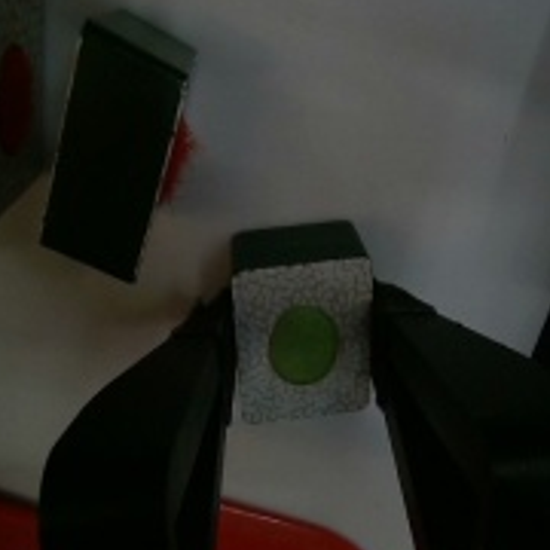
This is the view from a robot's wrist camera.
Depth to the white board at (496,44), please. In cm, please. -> 12.9 cm.
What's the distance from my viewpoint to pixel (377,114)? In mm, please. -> 133 mm.
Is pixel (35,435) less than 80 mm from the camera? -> Nope.
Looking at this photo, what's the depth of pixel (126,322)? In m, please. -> 0.148 m.
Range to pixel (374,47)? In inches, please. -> 5.0 in.
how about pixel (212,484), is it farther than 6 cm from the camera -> Yep.
